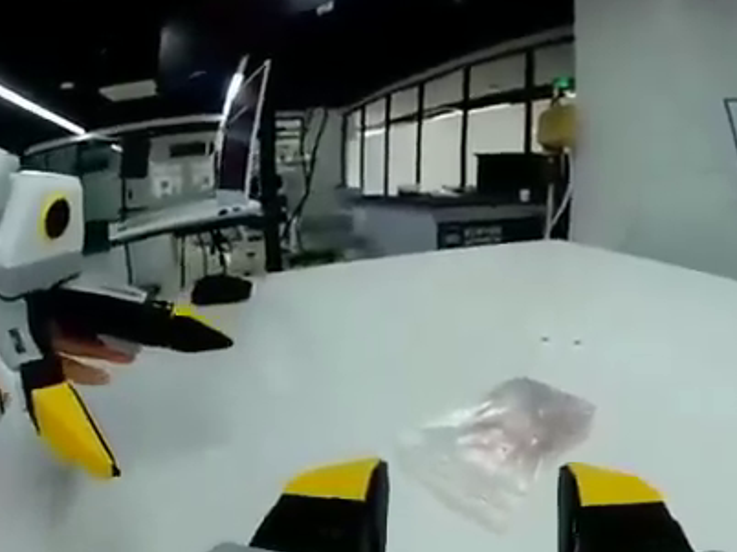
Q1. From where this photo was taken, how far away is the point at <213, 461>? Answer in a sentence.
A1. The depth of the point at <213, 461> is 0.227 metres.

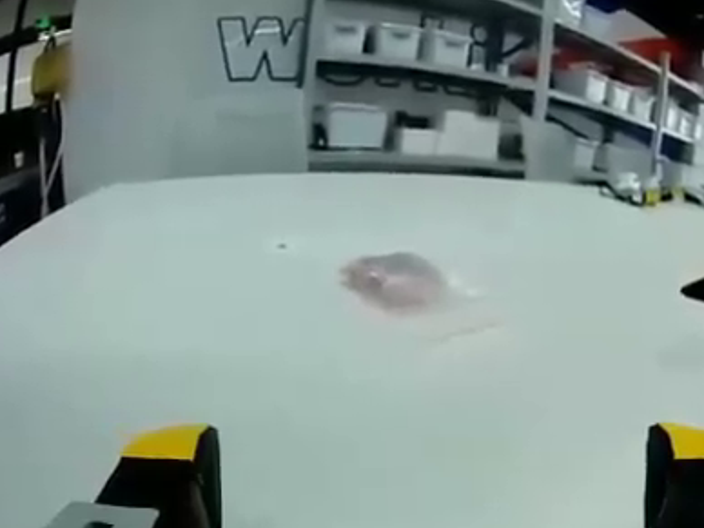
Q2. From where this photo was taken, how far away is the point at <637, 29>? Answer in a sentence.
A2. The depth of the point at <637, 29> is 1.994 metres.

